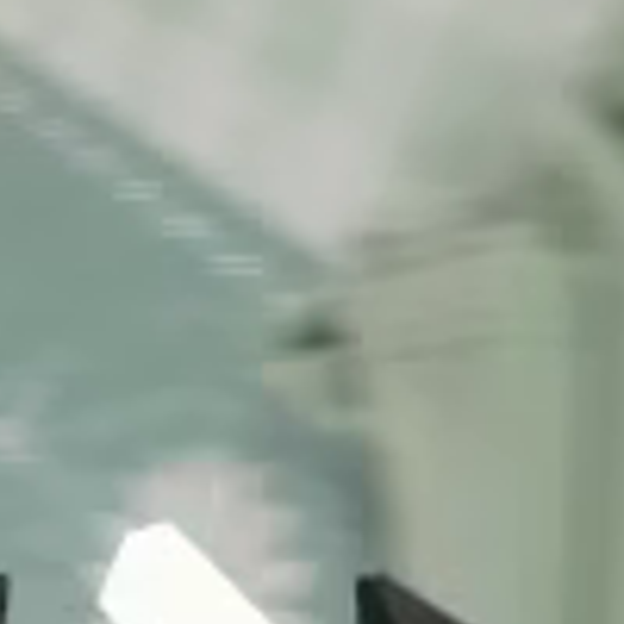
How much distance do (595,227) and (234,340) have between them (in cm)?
14.9

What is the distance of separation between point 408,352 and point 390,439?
2.6 cm

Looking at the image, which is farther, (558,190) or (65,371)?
(65,371)

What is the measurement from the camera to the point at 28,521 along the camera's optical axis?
0.570m

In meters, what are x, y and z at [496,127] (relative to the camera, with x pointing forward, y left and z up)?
(0.408, -0.051, 0.051)

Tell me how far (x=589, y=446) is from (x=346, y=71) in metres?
0.145

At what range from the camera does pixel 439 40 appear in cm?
42.3

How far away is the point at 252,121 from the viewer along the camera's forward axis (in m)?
0.481

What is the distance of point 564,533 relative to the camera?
0.381 m

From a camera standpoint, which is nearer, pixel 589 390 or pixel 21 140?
pixel 589 390

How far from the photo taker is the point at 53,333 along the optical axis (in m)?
0.562

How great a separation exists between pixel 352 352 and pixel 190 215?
9.9 cm

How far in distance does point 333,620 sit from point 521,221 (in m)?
0.142

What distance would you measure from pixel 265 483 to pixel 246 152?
0.111 m

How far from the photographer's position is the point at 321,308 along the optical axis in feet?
1.494

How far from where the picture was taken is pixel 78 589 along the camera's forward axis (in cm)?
54.3

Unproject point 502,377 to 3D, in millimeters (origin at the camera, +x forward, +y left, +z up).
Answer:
(392, -51, -18)

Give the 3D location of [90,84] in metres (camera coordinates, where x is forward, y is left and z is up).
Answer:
(0.549, 0.086, 0.088)

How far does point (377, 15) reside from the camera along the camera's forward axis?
44.1cm

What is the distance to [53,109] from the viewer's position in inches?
22.31

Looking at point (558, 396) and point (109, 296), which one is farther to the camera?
point (109, 296)
